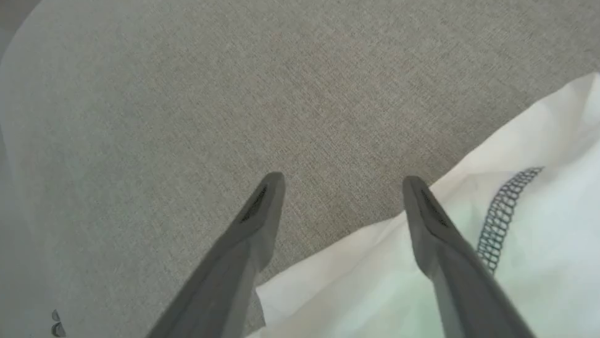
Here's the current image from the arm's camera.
<question>Verify: pixel (123, 35) has smaller depth from the camera than pixel (145, 263). True or false?</question>
<answer>False.</answer>
<question>Can you tell me whether pixel (20, 46) or pixel (154, 112) is closer to the camera?</question>
<answer>pixel (154, 112)</answer>
<question>Depth of pixel (495, 7) from the viewer, in cm? Number only.</question>
<answer>15.4</answer>
<question>How far is pixel (495, 7) from pixel (154, 112), in cm? Number only.</question>
<answer>21.9</answer>
<question>At what distance from the camera does pixel (418, 5) appear, in cm? Number only.</question>
<answer>16.7</answer>
<question>How far is pixel (149, 282) from where the picture was taken, in cm? Number only.</question>
<answer>17.7</answer>
<question>Any idea how far pixel (20, 46) is from pixel (145, 263), in cm? Number only.</question>
<answer>26.5</answer>
<question>need distance pixel (149, 282) to pixel (123, 35)
(in cm) Number only.</question>
<answer>18.5</answer>
